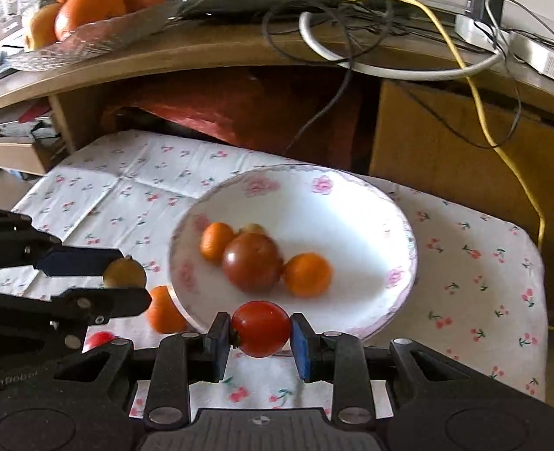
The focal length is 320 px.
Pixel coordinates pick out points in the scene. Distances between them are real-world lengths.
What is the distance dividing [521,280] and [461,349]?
0.10 m

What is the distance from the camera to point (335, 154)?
0.41 meters

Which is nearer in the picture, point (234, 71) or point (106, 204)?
point (106, 204)

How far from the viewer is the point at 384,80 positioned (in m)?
0.25

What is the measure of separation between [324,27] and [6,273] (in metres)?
0.41

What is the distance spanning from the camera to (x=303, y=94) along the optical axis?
1.360 ft

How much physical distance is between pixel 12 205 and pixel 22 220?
2.084 ft

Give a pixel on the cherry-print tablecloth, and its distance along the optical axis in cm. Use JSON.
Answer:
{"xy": [96, 192], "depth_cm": 33.5}

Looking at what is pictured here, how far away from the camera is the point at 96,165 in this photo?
14.69 inches

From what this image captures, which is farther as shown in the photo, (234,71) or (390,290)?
(234,71)

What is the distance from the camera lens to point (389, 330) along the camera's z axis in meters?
0.21

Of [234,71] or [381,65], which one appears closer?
[381,65]

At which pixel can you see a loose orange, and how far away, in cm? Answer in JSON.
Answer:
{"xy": [163, 310], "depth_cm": 20.2}

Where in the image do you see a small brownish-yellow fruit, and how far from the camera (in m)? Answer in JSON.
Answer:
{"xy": [124, 273], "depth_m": 0.173}

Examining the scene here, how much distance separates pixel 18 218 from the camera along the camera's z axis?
0.477ft

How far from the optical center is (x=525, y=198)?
25.1 centimetres

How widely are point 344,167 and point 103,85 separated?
14.71 inches

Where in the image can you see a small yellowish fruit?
[253, 229]

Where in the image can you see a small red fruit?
(100, 338)

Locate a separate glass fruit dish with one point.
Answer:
[96,35]

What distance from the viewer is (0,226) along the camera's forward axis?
0.433 feet

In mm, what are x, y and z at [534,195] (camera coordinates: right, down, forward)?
(256, -33, 244)

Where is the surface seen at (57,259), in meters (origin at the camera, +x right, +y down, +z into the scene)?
(-0.122, 0.017, 0.149)
